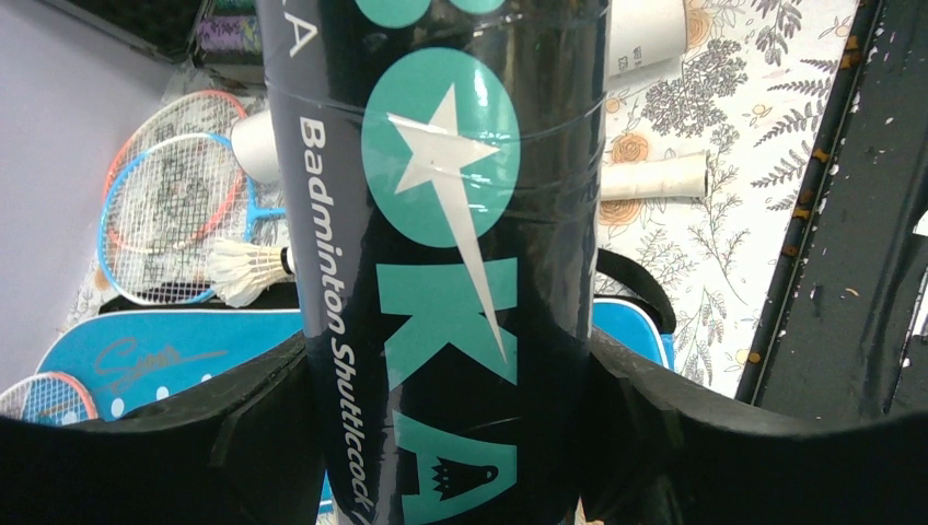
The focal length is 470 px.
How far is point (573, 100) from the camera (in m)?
0.073
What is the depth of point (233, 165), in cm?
51.7
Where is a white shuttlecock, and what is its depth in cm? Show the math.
Position in the image: (246, 267)
Edges: (245, 305), (254, 245)
Span in the image = sqrt((254 - 245)^2 + (305 - 245)^2) = 61 px
Real span ≈ 5.7 cm
Depth = focal length * real span / span in the image = 470 * 5.7 / 61 = 43.9 cm
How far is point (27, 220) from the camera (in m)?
0.539
